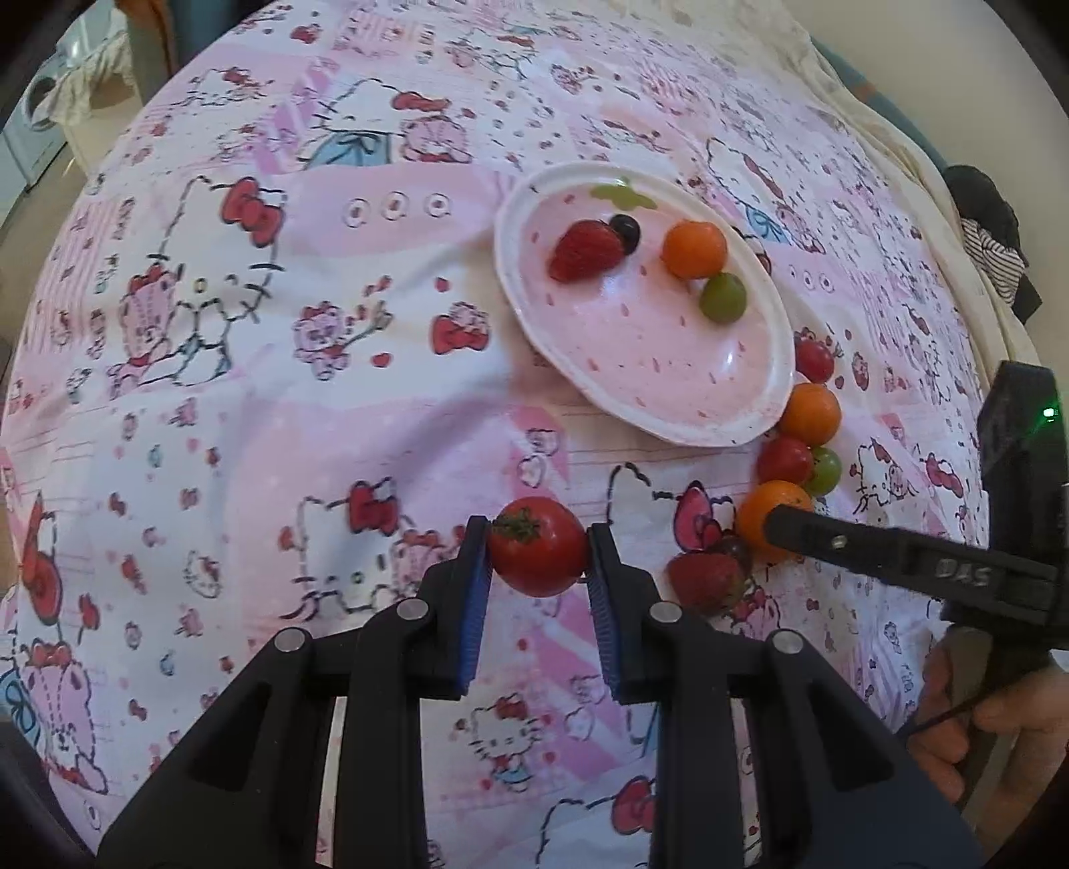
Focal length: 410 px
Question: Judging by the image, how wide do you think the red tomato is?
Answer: Roughly 2.8 centimetres.

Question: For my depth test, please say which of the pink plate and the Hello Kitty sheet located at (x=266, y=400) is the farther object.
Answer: The pink plate.

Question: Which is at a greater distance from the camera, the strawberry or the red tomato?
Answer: The strawberry.

